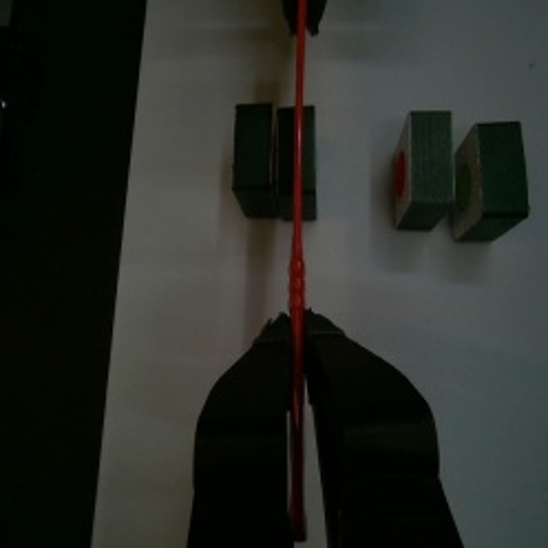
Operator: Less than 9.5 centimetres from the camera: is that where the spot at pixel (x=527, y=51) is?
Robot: Nope
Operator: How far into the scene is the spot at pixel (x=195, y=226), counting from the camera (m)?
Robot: 0.19 metres.
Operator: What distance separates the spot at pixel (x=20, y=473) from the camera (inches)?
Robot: The depth is 7 inches.
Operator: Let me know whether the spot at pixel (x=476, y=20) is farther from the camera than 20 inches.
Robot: Nope
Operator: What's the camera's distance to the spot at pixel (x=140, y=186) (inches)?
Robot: Somewhere near 8 inches.
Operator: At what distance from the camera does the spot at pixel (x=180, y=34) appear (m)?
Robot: Roughly 0.20 metres from the viewpoint.
